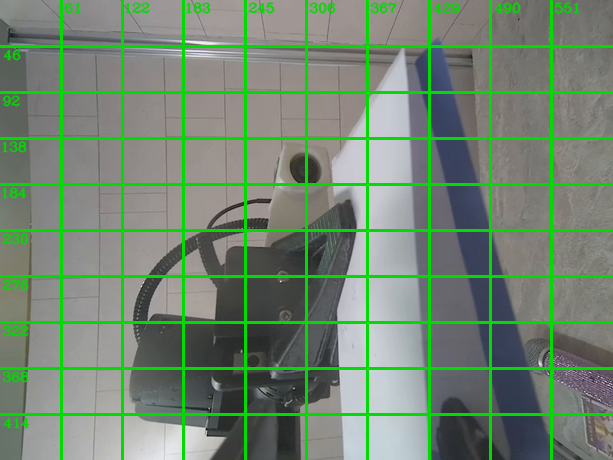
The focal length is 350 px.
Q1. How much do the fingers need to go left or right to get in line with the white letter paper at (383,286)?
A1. 1.0 cm to the right.

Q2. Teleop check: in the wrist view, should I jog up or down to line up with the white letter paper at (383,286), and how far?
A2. 0.5 cm up.

